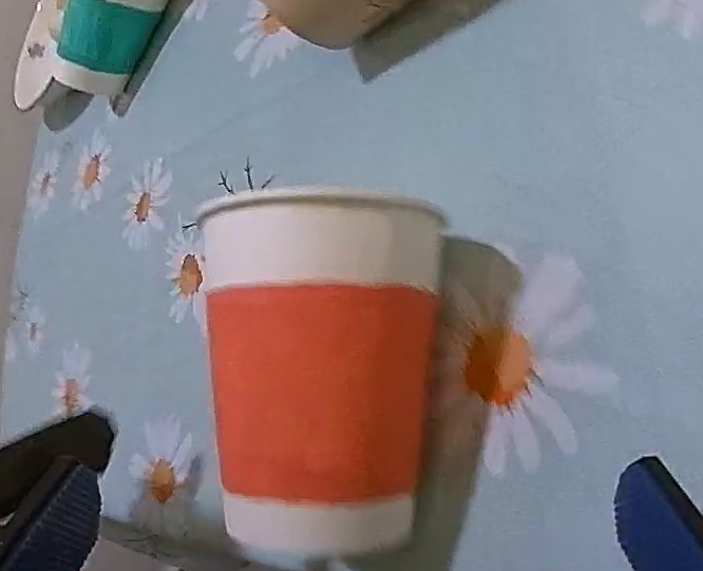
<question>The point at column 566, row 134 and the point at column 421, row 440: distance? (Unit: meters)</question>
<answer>The distance is about 0.102 meters.</answer>
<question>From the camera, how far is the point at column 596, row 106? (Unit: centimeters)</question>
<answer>It's 17.3 centimeters away.</answer>
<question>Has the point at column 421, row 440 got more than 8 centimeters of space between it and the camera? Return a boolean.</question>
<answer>true</answer>
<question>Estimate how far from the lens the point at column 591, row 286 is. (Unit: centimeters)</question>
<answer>16.5 centimeters from the camera.</answer>
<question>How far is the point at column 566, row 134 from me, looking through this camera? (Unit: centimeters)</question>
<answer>Somewhere near 17.9 centimeters.</answer>
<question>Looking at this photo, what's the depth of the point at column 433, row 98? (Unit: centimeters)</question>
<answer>That's 21.8 centimeters.</answer>
